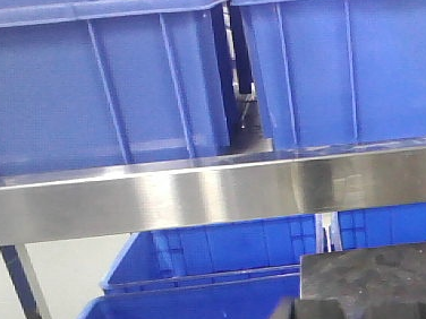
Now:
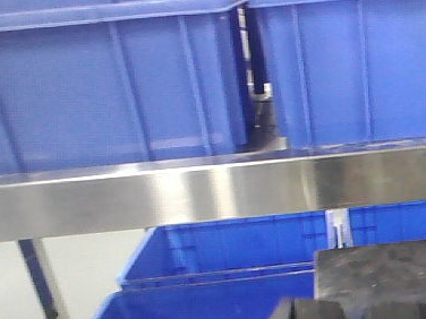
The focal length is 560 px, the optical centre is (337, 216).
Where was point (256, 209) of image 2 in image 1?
[242, 212]
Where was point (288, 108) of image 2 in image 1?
[273, 108]
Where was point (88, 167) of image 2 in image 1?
[66, 170]
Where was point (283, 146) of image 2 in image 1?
[269, 148]
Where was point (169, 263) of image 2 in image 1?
[154, 266]
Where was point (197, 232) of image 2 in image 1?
[183, 235]
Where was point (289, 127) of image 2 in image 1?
[274, 128]
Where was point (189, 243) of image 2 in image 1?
[175, 246]
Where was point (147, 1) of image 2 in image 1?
out of view
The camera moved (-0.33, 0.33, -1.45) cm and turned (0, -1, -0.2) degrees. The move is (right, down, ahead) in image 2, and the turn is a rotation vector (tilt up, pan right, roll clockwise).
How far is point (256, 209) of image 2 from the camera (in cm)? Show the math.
In image 1: (242, 212)
Lens distortion: small
Corrected for the turn = (242, 212) rotated by (0, 1, 0.2) degrees = (252, 212)
Parallax in x = 252 − 256 = -4 px, too small to triangulate
Depth ≈ 58.3 cm
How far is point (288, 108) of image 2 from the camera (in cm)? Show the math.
In image 1: (273, 108)
Lens distortion: small
Corrected for the turn = (273, 108) rotated by (0, 1, 0.2) degrees = (283, 108)
Parallax in x = 283 − 288 = -5 px, too small to triangulate
Depth ≈ 60.4 cm
